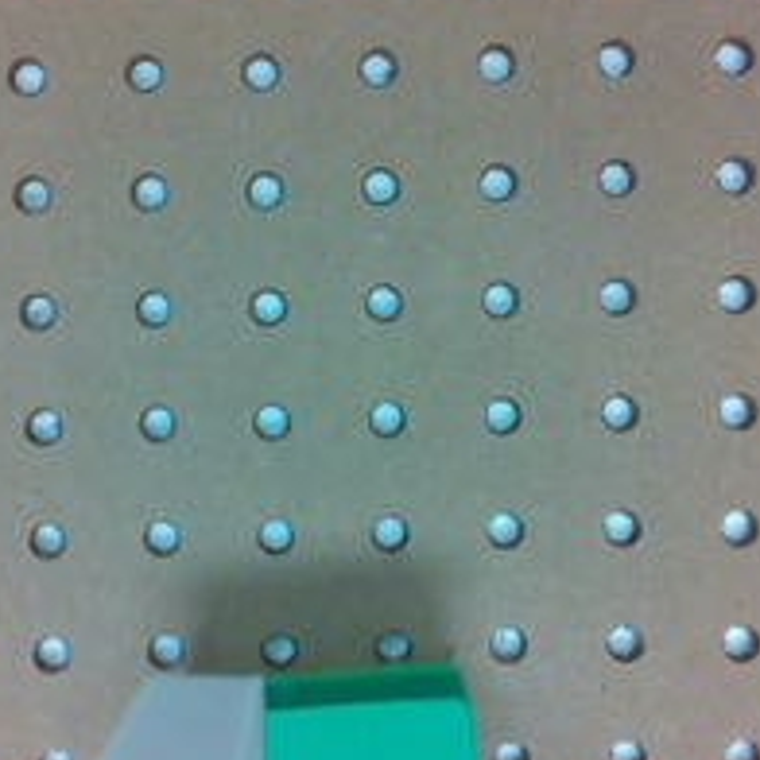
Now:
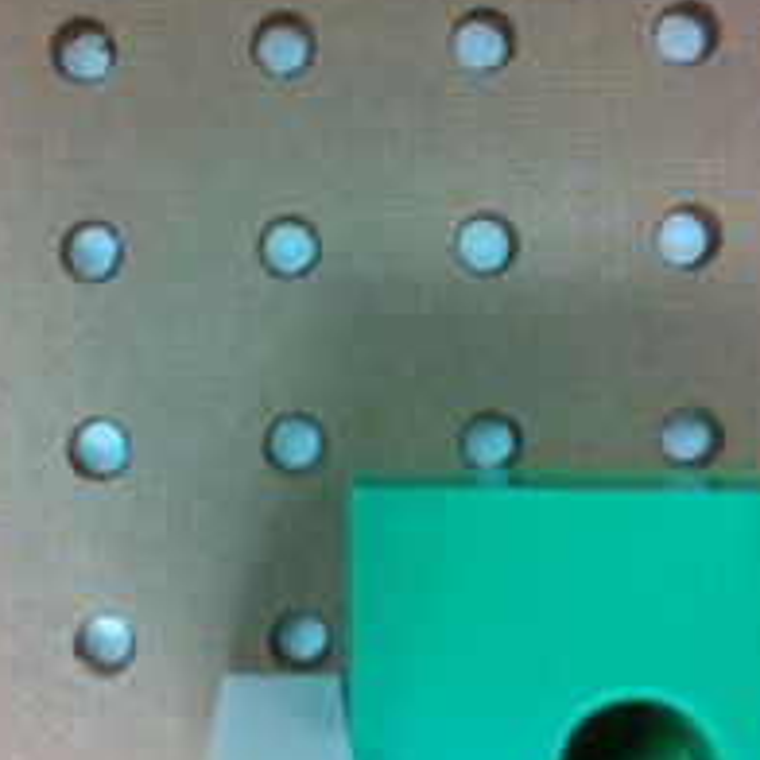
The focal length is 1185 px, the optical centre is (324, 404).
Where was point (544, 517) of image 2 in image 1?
[276, 722]
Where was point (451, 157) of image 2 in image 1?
[255, 488]
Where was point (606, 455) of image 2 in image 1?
[345, 658]
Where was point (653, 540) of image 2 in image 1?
[332, 734]
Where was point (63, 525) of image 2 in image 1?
[32, 699]
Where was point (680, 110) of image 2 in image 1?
[384, 463]
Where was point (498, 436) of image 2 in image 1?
[284, 646]
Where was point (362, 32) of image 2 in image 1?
[203, 418]
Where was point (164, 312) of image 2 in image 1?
[90, 576]
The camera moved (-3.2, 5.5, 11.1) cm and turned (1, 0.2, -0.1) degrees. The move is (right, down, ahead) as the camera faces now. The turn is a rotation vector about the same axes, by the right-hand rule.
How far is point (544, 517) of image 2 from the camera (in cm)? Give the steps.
In image 1: (276, 722)
Lens distortion: small
Corrected for the turn = (276, 722) rotated by (-1, -0.2, 0.1) degrees = (271, 744)
Shift in x = 271 − 544 = -273 px
Pixels from centre = 271 − 324 = -53 px
Depth = (focal length × move right − pixels from centre × move ahead) / shift = (1185 × (-3.2) − (-53) × 11.1) / (-273) = (-3792 − (-588.3)) / (-273) = -3203.7 / (-273) = 11.7 cm
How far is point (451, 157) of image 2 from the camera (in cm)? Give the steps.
In image 1: (255, 488)
Lens distortion: small
Corrected for the turn = (255, 488) rotated by (-1, -0.2, 0.1) degrees = (251, 509)
Shift in y = 509 − 157 = 352 px
Pixels from centre = 509 − 404 = 105 px
Depth = (focal length × move down − pixels from centre × move ahead) / shift = (1185 × 5.5 − 105 × 11.1) / 352 = (6517.5 − 1165.5) / 352 = 5352 / 352 = 15.2 cm
